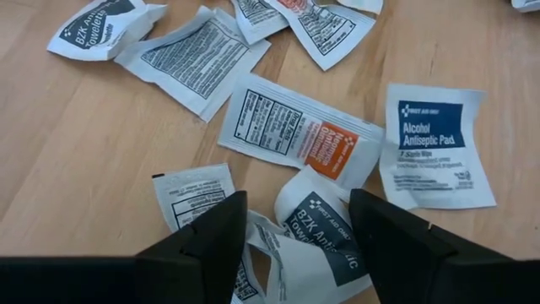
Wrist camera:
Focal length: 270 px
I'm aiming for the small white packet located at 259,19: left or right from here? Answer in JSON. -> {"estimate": "left"}
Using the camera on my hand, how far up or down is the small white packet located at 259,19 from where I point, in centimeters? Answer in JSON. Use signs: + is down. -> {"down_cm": -7.0}
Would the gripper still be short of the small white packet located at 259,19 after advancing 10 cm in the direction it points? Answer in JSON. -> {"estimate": false}
